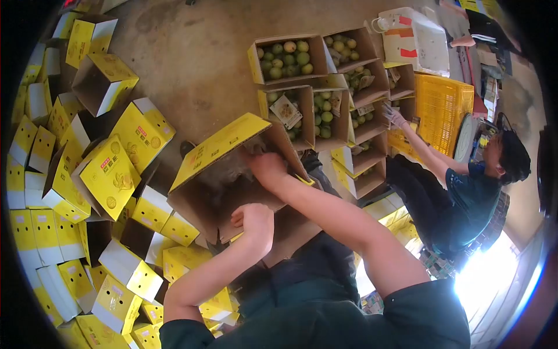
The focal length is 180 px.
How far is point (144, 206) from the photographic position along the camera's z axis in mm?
676

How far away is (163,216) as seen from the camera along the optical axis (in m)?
0.74

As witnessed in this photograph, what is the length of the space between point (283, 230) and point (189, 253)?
55.7 centimetres

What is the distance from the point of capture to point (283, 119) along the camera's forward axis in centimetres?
77.9

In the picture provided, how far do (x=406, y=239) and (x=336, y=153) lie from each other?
118.0 cm

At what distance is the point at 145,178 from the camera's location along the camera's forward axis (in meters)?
0.79

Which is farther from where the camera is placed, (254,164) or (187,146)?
(187,146)

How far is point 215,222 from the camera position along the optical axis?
1.505ft

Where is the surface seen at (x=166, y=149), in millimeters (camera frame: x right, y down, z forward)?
(-616, -117, 818)

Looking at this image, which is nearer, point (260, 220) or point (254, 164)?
point (260, 220)

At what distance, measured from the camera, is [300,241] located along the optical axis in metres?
0.55

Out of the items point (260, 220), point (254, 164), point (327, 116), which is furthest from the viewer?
point (327, 116)

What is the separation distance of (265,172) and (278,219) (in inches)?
12.05

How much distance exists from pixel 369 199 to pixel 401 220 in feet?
1.57

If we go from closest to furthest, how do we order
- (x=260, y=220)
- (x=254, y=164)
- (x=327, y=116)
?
(x=260, y=220) → (x=254, y=164) → (x=327, y=116)

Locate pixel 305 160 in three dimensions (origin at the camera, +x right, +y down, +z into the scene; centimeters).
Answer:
(14.2, -5.6, 97.6)

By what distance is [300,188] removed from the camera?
1.275 ft

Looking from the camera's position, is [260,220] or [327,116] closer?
[260,220]

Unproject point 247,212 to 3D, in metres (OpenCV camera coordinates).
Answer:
(-0.068, 0.085, 0.358)

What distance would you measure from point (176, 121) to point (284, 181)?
710 millimetres

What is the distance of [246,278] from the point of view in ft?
1.46

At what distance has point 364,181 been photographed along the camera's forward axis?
1098 millimetres

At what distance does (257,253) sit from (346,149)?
741 mm
